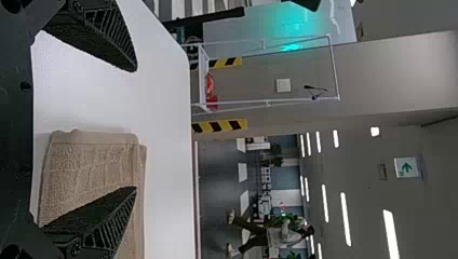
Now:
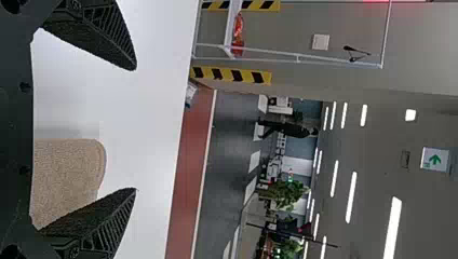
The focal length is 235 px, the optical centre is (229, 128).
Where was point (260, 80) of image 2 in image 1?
[238, 127]
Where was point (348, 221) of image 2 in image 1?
[349, 244]
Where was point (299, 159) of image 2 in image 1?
[287, 190]
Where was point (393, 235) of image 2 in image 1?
[395, 249]
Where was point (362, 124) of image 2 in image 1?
[336, 146]
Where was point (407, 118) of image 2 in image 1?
[373, 134]
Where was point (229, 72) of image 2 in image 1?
[208, 125]
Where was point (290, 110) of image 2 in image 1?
[267, 145]
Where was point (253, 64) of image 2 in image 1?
[228, 113]
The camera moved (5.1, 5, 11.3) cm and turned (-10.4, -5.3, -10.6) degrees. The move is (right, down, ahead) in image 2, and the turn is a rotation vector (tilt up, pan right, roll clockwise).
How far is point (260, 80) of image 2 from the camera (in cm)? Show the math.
Match in image 1: (238, 127)
Lens distortion: small
With the camera's turn undone = (238, 127) rotated by (10.4, 5.3, 10.6) degrees = (264, 88)
Shift in y = 88 − 80 = 8 px, too small to triangulate
Depth ≈ 205.1 cm
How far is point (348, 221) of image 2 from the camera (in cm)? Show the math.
Match in image 1: (349, 244)
Lens distortion: small
With the camera's turn undone = (349, 244) rotated by (10.4, 5.3, 10.6) degrees = (348, 220)
Shift in y = 220 − 221 = -1 px, too small to triangulate
Depth ≈ 566.8 cm
